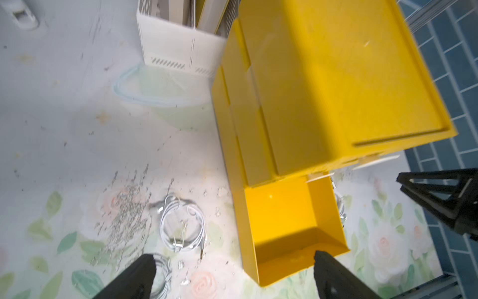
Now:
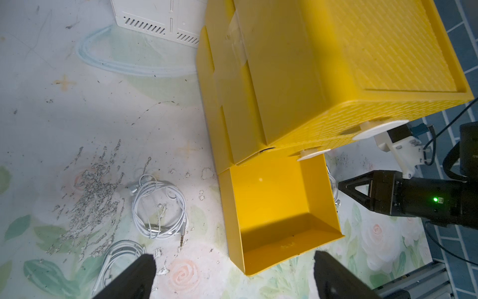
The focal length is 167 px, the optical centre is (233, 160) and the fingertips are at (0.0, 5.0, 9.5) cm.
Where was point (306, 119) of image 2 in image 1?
[312, 166]
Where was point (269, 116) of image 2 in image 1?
[281, 156]
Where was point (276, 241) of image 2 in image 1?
[286, 254]
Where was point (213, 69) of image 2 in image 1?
[229, 103]
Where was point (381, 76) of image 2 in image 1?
[370, 129]
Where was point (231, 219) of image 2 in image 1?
[245, 233]
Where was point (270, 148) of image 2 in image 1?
[282, 178]
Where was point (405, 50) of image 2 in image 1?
[393, 100]
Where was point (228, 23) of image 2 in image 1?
[244, 72]
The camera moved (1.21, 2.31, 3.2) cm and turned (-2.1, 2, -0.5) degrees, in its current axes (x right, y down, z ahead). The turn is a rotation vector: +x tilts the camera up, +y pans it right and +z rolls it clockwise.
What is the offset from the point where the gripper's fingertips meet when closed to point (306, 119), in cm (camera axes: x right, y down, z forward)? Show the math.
In image 1: (312, 166)
Lens distortion: small
With the camera's turn undone = (312, 166) rotated by (2.1, -2, 0.5) degrees = (305, 160)
Shift in y = 160 − 119 = 41 px
Pixels from centre = 160 − 160 = 0 px
Depth = (focal length × move down − pixels from centre × move ahead) ÷ shift = (167 × 2.31 − 0 × 3.2) ÷ 41 = (385.77 − 0) ÷ 41 = 385.77 ÷ 41 = 9.4 cm
Right of the camera ≈ 4.1 cm
Down from the camera ≈ -2.1 cm
Offset = (right, down, depth) − fingertips = (4.1, -2.1, 9.4) − (0.0, 5.0, 9.5) = (4.1, -7.1, -0.1) cm
Between the fingers? no
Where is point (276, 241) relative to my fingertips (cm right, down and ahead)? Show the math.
In image 1: (286, 254)
Lens distortion: small
With the camera's turn undone = (286, 254) rotated by (2.1, -2, 0.5) degrees = (278, 246)
Shift in y = 246 − 241 = 5 px, too small to triangulate
Depth by eye ≈ 29.8 cm
Right of the camera ≈ 7.6 cm
Down from the camera ≈ 13.5 cm
Offset = (right, down, depth) − fingertips = (7.6, 13.5, 29.8) − (0.0, 5.0, 9.5) = (7.6, 8.5, 20.3) cm
Between the fingers? no
